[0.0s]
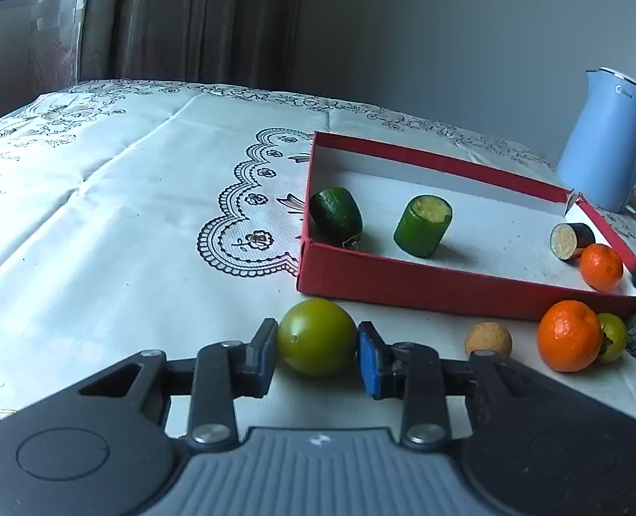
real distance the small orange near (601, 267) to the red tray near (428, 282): 0.19 metres
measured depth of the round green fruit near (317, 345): 0.14 metres
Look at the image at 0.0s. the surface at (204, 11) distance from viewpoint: 0.75 metres
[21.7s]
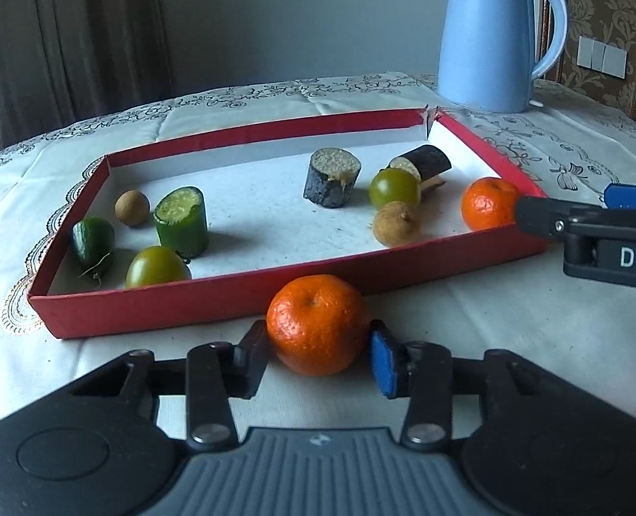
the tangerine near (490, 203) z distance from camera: 0.21 metres
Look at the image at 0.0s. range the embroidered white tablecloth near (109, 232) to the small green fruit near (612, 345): 0.34 metres
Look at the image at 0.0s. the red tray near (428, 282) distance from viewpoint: 0.19 metres
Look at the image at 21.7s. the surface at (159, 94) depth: 1.17 metres
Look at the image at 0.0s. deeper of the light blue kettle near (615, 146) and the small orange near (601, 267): the light blue kettle
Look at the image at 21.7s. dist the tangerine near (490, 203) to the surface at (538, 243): 0.04 metres
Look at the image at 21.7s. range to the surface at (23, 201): 0.30 metres
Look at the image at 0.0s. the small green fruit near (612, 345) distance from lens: 0.17 metres
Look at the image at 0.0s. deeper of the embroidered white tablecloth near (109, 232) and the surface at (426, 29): the surface at (426, 29)
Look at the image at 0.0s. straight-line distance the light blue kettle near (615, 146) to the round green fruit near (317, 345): 0.60 metres
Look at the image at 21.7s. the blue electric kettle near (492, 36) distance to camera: 0.40 metres
